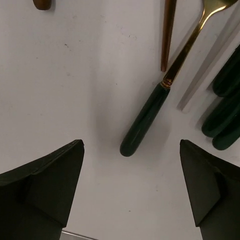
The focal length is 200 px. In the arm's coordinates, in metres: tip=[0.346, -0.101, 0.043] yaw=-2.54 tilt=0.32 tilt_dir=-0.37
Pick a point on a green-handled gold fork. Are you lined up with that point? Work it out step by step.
Green-handled gold fork: at (146, 117)
Where the gripper would land: (135, 127)
Error right in the picture ≈ 0.009 m
Error up in the picture ≈ 0.011 m
Picture right, in the arm's axes = (cos(yaw), sin(yaw)) = (cos(-2.54), sin(-2.54)) = (-0.824, -0.566)
Picture up, in the arm's axes = (-sin(yaw), cos(yaw)) = (0.566, -0.824)
Move = error right × picture right + error up × picture up = 0.009 × (-0.824, -0.566) + 0.011 × (0.566, -0.824) = (-0.001, -0.014) m
Goal = tip + move = (0.346, -0.101) + (-0.001, -0.014) = (0.345, -0.115) m
Length of the move = √((-0.001)² + (-0.014)²) = 0.014 m
Lined up (within 0.02 m)? 0.014 < 0.02, so yes
